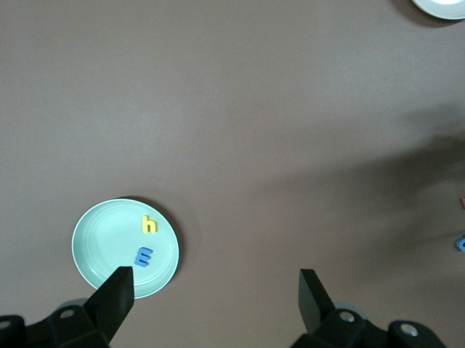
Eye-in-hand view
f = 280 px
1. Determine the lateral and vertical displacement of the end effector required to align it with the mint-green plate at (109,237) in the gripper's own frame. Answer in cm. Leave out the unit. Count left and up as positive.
+23, -9
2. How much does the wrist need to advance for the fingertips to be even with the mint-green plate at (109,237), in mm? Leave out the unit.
368
